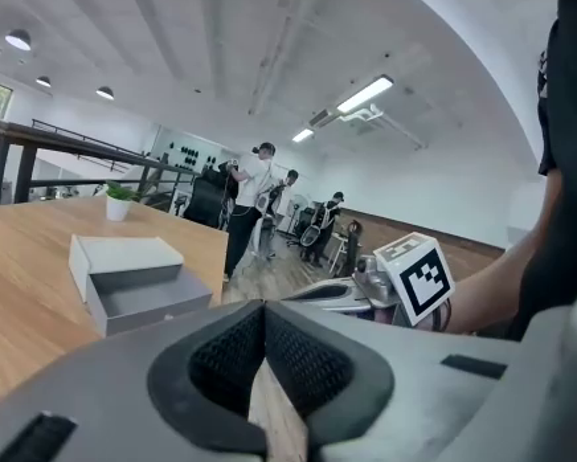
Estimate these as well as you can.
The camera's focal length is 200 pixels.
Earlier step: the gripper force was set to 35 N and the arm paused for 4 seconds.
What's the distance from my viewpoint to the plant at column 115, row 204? 63.8cm
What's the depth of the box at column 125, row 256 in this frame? 37.8cm
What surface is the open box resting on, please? It is resting on a light brown wooden table.
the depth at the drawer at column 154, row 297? 40.7cm
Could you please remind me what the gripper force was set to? It was 35 N.
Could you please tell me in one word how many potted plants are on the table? One
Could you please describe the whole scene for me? A gripper is in the foreground of a large, bright room, next to a wooden table holding an open white and grey box and a small potted plant. Several people are standing in the background, and another gripper with a black-and-white patterned cube is visible on the right.
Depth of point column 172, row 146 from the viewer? 470.4cm
